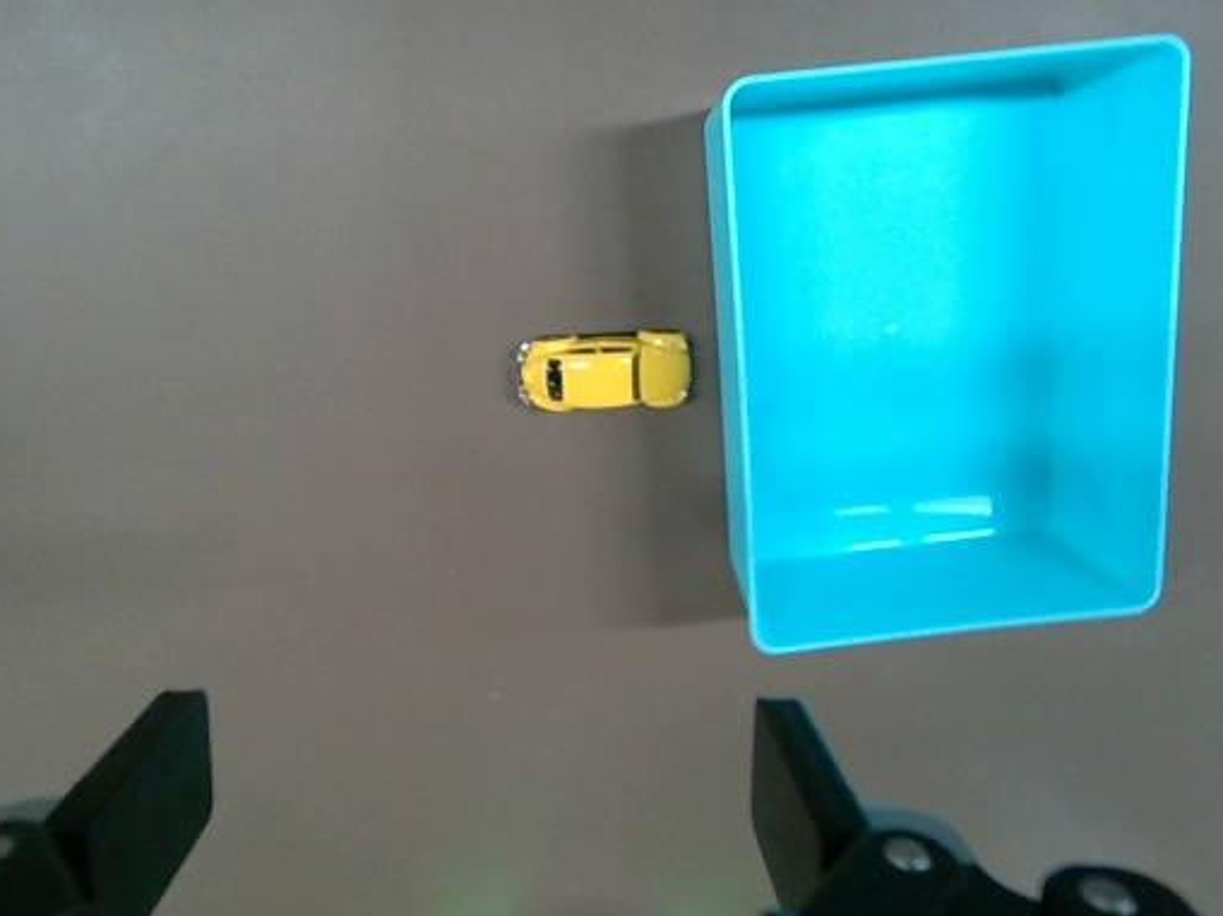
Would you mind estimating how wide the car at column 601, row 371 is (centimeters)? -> 4.6 centimeters
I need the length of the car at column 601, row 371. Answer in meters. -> 0.106 meters
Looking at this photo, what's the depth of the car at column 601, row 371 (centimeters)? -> 56.0 centimeters
